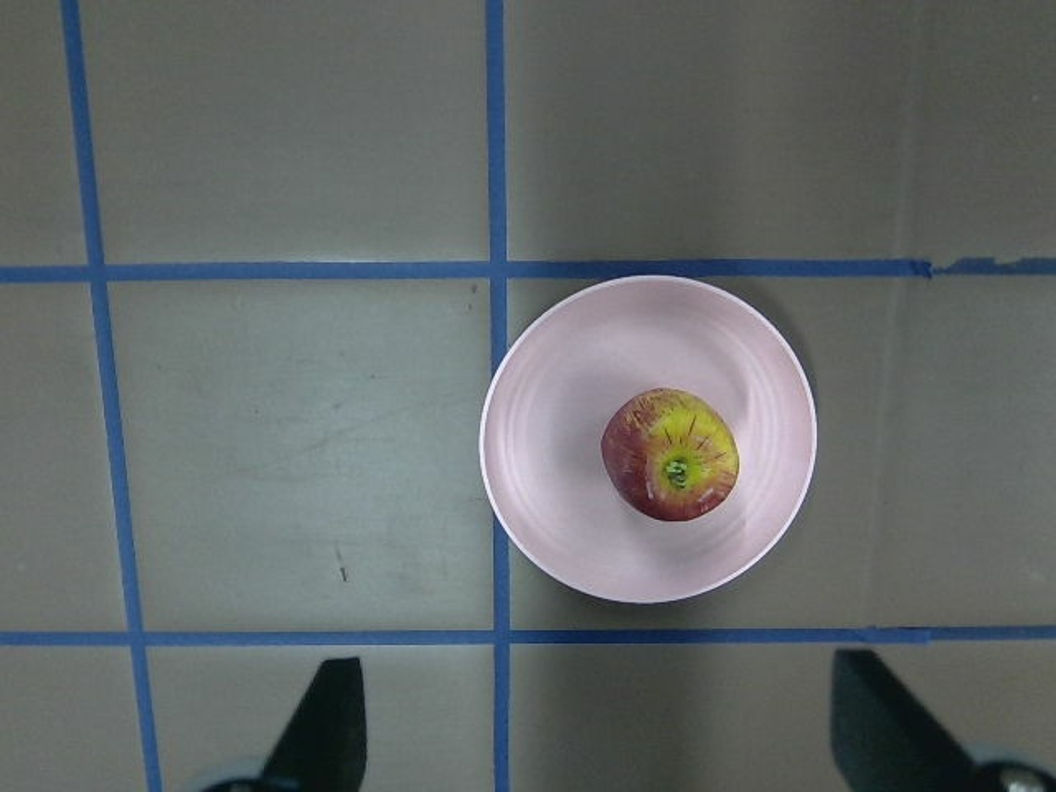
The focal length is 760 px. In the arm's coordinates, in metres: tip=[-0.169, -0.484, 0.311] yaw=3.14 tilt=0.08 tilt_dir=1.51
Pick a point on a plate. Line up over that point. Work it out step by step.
Plate: at (629, 337)
Where the gripper would land: (555, 396)
Gap right in the image ≈ 0.045 m
Gap up in the image ≈ 0.036 m
Image right, in the arm's axes = (cos(yaw), sin(yaw)) = (cos(3.14), sin(3.14)) = (-1.000, 0.002)
Image up, in the arm's axes = (-sin(yaw), cos(yaw)) = (-0.002, -1.000)
Move = gap right * image right + gap up * image up = 0.045 * (-1.000, 0.002) + 0.036 * (-0.002, -1.000) = (-0.045, -0.036) m
Goal = tip + move = (-0.169, -0.484) + (-0.045, -0.036) = (-0.214, -0.520) m
Distance to move = sqrt((-0.045)^2 + (-0.036)^2) = 0.058 m
Lined up to begin with (within 0.02 m)? 0.058 >= 0.02, so no
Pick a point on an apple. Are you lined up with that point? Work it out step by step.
Apple: at (669, 449)
Where the gripper would land: (555, 396)
Gap right in the image ≈ 0.058 m
Gap up in the image ≈ -0.017 m
Image right, in the arm's axes = (cos(yaw), sin(yaw)) = (cos(3.14), sin(3.14)) = (-1.000, 0.002)
Image up, in the arm's axes = (-sin(yaw), cos(yaw)) = (-0.002, -1.000)
Move = gap right * image right + gap up * image up = 0.058 * (-1.000, 0.002) + (-0.017) * (-0.002, -1.000) = (-0.058, 0.017) m
Goal = tip + move = (-0.169, -0.484) + (-0.058, 0.017) = (-0.227, -0.467) m
Distance to move = sqrt((-0.058)^2 + 0.017^2) = 0.060 m
Lined up (within 0.02 m)? 0.060 >= 0.02, so no
